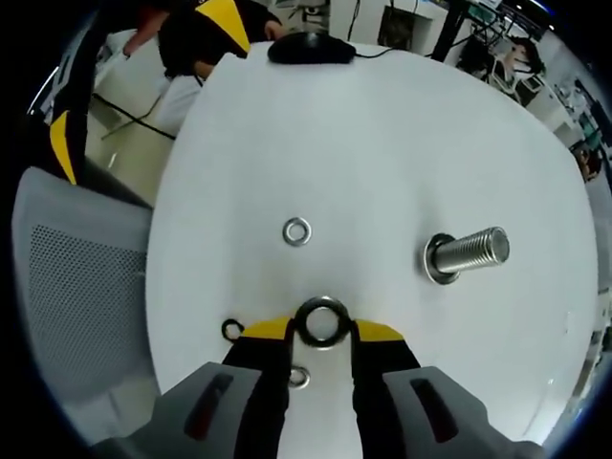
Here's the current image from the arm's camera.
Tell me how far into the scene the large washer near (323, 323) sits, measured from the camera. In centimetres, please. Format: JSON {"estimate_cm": 12.2}
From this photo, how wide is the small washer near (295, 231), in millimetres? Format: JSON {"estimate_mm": 19}
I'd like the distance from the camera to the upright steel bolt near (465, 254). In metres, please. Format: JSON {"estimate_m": 0.085}
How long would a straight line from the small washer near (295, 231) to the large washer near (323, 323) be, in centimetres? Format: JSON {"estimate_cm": 6.4}
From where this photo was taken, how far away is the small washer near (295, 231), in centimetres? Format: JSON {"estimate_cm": 13.7}
